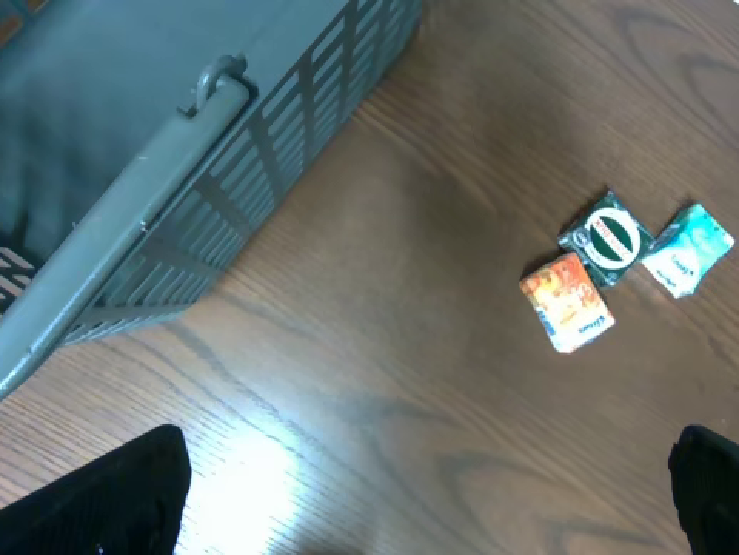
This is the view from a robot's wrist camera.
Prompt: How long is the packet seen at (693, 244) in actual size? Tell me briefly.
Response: At its longest, the packet seen at (693, 244) measures roughly 3.0 in.

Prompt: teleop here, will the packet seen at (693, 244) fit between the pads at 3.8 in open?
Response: Yes

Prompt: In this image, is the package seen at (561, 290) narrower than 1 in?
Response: No

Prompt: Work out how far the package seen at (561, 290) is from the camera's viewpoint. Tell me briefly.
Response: The distance between the lens and the package seen at (561, 290) is 16.9 in.

